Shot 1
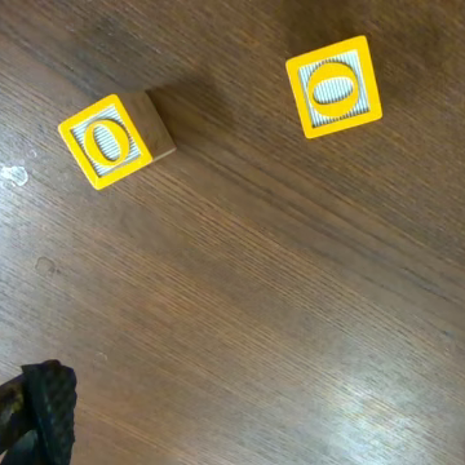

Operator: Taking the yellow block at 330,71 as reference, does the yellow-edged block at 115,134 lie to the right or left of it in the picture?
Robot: Left
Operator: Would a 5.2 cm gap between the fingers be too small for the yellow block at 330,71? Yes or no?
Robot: No
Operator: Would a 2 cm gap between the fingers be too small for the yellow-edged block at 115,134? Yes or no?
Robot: Yes
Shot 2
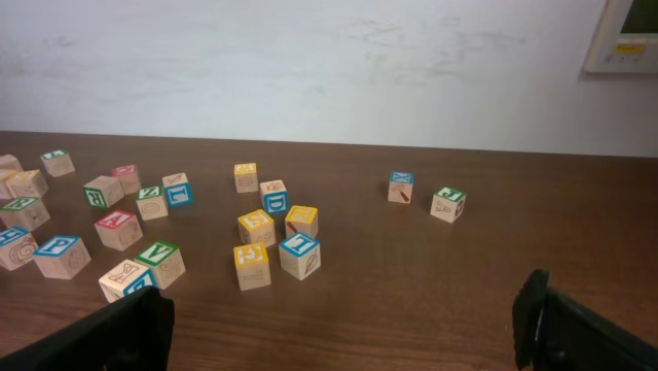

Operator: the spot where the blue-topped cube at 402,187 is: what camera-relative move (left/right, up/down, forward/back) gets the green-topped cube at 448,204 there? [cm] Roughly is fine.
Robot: 5 cm left, 2 cm up and 4 cm forward
